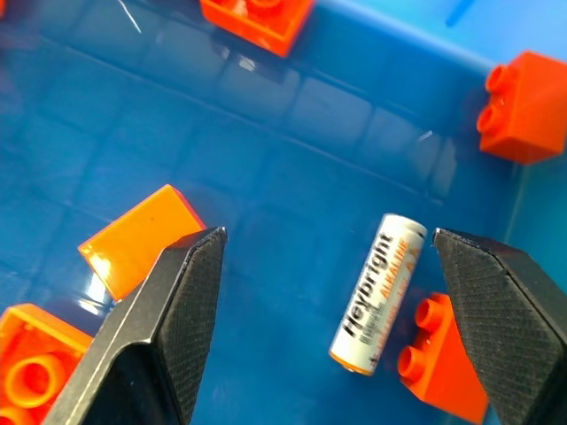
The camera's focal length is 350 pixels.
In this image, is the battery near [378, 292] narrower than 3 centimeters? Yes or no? yes
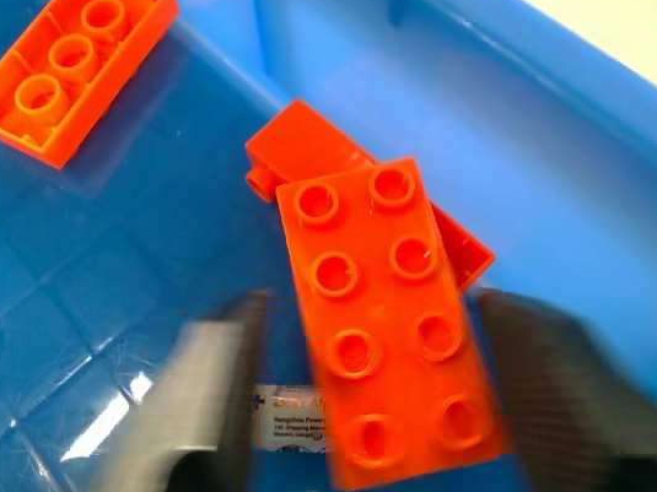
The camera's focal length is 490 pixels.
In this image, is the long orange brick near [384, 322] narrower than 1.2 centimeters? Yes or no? no
